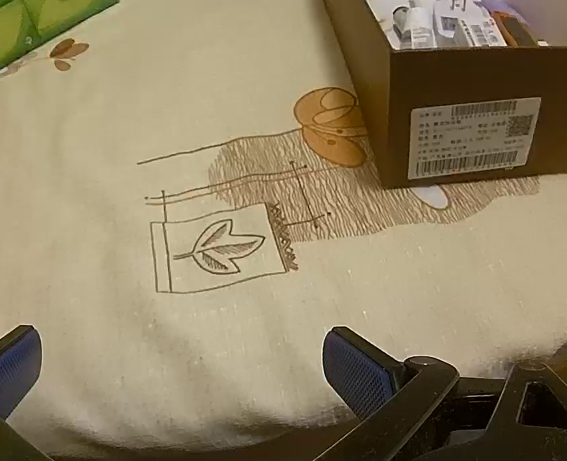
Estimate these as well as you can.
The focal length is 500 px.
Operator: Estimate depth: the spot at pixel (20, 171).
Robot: 0.422 m.
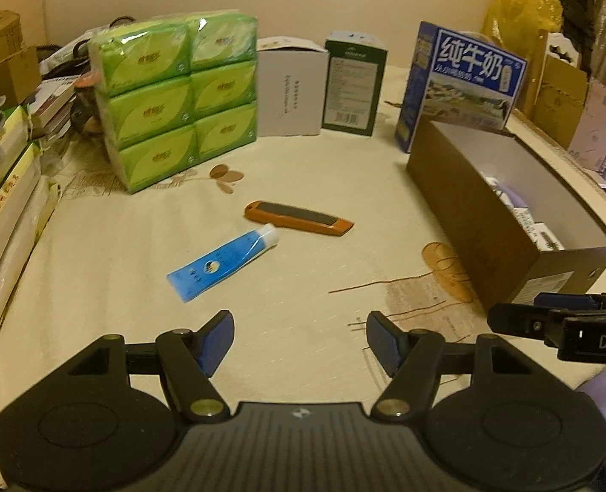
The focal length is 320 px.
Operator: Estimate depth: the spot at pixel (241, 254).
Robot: 0.367 m.
